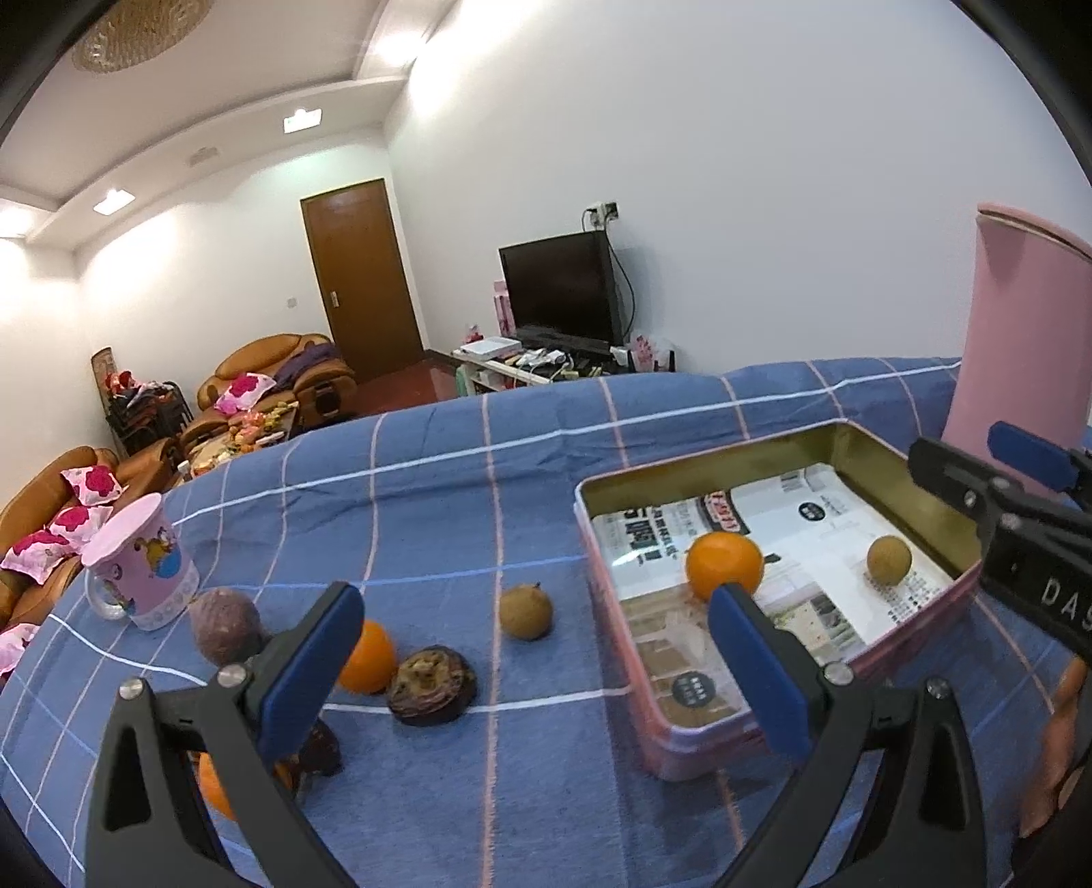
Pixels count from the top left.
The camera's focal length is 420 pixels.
[request] If a caption for this image read 'the purple fruit at (224, 627) is on the left, the brown round fruit at (524, 612) is on the right', would the caption contain an error?
[1] yes
[2] no
[reply] 2
[request] Is the dark wrinkled fruit at (432, 684)'s pixel column index in the image higher than the purple fruit at (224, 627)'s?
[1] no
[2] yes
[reply] 2
